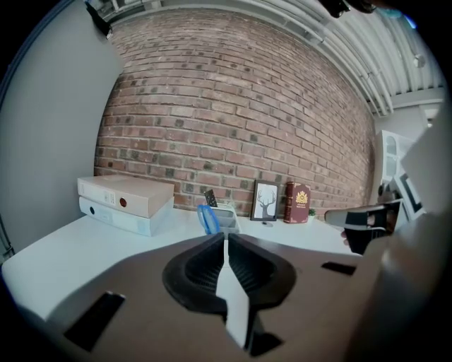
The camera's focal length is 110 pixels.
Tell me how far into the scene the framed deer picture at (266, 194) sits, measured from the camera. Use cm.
53.0 cm.
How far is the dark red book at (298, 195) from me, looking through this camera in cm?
51.9 cm.
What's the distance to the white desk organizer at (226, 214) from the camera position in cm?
33.0 cm.
